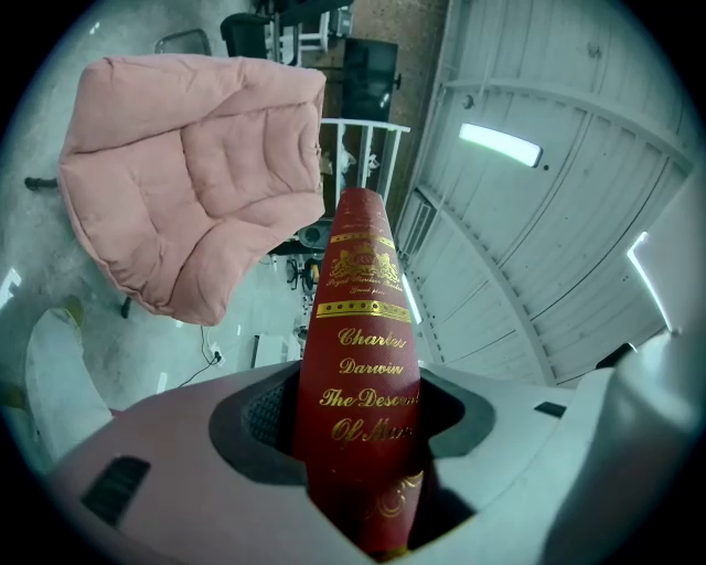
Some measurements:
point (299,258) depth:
11.1 ft
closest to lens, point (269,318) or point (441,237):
point (269,318)
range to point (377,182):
9.2 ft
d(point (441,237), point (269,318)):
10.0 ft
